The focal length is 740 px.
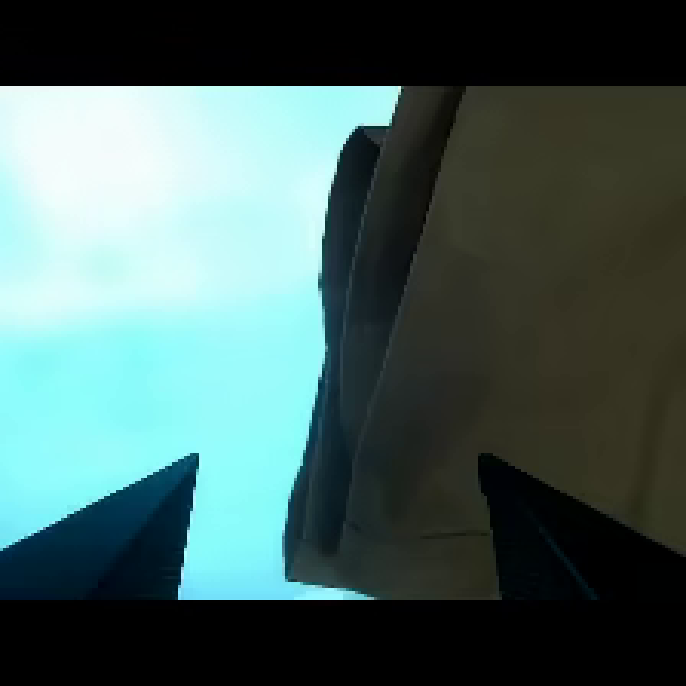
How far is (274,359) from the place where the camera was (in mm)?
221

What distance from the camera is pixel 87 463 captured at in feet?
0.69

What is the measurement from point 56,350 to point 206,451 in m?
0.05

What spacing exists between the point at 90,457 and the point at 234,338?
2.11 inches

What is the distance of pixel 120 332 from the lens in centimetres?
21.0

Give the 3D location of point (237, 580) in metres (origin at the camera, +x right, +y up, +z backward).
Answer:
(-0.025, -0.069, -0.224)

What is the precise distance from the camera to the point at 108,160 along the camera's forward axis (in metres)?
0.20

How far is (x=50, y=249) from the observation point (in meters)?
0.20

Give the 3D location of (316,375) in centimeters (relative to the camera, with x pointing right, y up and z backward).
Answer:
(-0.1, -0.6, -22.3)

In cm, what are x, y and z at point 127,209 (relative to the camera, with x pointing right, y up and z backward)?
(-5.4, 4.1, -20.6)

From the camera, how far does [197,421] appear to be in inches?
8.54

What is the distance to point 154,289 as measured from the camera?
0.21m

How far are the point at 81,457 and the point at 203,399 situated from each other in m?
0.04

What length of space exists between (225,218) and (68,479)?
0.09m

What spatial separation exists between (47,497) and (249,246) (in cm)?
9.2

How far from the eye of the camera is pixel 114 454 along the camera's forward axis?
212 millimetres

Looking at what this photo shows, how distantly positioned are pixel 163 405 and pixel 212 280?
0.04 metres

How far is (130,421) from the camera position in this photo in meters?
0.21
